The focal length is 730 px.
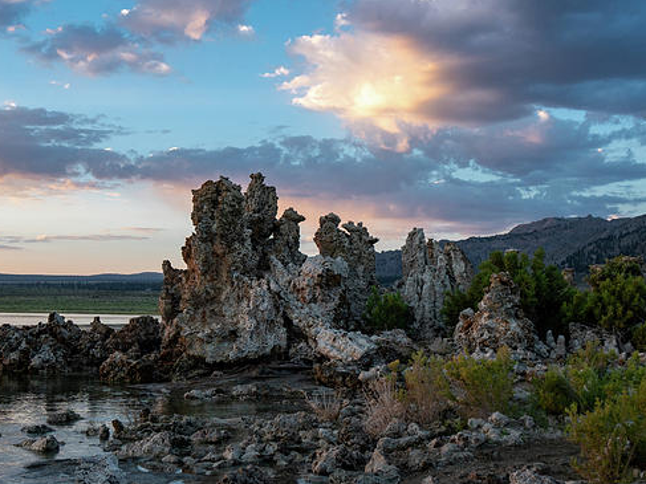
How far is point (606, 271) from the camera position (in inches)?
976

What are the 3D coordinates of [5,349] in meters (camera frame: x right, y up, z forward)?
(-11.29, -3.79, 26.16)

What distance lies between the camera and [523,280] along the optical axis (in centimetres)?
2430

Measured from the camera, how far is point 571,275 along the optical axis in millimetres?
26631

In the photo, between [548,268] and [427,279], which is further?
[427,279]

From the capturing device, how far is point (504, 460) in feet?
33.6

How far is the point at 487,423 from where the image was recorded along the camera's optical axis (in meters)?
11.9

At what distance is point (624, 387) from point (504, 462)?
7.00 ft

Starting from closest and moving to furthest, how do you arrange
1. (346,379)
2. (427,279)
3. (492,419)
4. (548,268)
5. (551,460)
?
(551,460)
(492,419)
(346,379)
(548,268)
(427,279)

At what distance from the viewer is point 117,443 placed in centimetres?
1376

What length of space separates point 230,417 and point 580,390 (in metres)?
8.25

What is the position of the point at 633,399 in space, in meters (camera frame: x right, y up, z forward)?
(3.86, -1.95, 9.29)

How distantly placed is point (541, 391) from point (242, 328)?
47.2ft

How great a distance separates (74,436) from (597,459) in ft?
33.5

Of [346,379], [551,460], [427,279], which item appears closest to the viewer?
[551,460]

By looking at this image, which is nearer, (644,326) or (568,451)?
(568,451)

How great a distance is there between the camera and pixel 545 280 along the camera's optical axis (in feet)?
80.9

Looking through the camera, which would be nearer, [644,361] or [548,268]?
[644,361]

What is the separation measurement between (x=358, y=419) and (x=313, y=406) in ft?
3.78

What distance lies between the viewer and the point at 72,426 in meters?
15.9

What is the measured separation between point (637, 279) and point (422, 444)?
535 inches

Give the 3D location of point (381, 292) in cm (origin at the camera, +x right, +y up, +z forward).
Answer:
(275, -233, 3461)

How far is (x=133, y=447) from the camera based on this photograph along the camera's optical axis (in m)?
13.1
